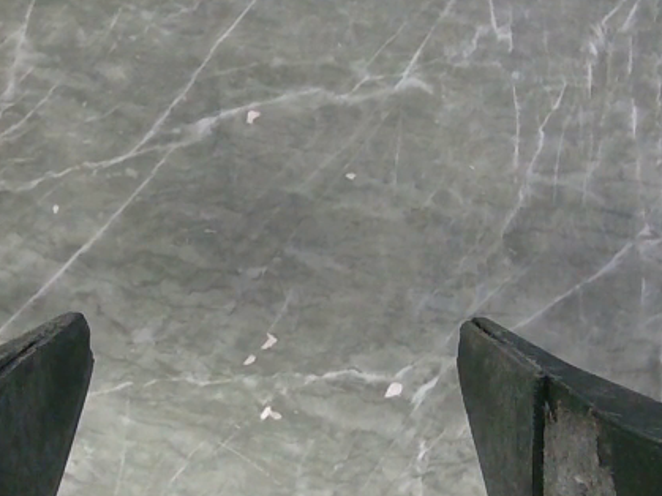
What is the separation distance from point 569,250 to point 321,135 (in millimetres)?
167

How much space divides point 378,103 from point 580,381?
0.322 metres

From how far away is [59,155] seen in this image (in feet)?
1.316

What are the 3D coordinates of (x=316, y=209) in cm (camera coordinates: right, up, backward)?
(-0.9, 2.4, -38.8)

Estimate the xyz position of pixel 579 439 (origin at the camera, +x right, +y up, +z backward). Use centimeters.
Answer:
(3.6, -2.8, -9.3)

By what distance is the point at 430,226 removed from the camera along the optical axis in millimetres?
384

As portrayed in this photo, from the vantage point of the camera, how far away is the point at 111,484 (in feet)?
1.147

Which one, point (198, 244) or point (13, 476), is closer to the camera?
point (13, 476)

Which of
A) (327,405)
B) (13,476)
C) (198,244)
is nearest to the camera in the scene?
(13,476)

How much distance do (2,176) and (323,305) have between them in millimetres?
229

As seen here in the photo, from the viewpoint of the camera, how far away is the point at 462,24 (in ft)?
1.369

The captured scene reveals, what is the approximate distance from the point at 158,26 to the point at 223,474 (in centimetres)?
29.7

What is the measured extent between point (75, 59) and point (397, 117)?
22.4 cm

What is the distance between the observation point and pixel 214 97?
40.9cm

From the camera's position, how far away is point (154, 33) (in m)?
0.421

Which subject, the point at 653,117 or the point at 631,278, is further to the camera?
the point at 653,117

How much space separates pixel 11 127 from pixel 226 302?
0.633 ft

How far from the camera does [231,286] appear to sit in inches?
14.84

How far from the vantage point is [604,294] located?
372 mm

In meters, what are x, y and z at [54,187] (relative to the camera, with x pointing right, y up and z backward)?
(-0.180, 0.040, -0.396)

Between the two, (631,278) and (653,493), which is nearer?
(653,493)

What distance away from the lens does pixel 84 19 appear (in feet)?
1.397

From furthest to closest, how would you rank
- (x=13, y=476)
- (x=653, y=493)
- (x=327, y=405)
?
(x=327, y=405), (x=13, y=476), (x=653, y=493)
